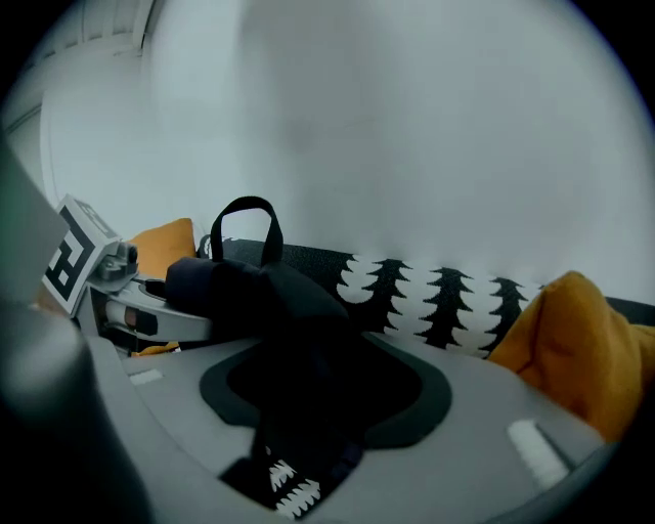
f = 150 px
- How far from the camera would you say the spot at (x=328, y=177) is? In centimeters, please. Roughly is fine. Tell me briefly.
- About 23 centimeters from the camera.
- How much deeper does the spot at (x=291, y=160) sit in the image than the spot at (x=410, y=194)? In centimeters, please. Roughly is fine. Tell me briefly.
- 6 centimeters farther.
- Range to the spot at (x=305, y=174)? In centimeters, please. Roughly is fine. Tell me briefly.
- Maybe 24 centimeters.
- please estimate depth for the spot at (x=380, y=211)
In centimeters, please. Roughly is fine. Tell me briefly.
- Estimated at 21 centimeters.
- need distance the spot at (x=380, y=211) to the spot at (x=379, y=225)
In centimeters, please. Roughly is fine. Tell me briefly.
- Approximately 2 centimeters.
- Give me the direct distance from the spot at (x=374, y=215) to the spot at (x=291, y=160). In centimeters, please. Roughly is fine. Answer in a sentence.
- They're about 17 centimeters apart.
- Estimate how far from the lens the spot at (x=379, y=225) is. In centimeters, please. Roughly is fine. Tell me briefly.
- Approximately 22 centimeters.
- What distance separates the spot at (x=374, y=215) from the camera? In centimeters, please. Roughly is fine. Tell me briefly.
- Looks like 21 centimeters.
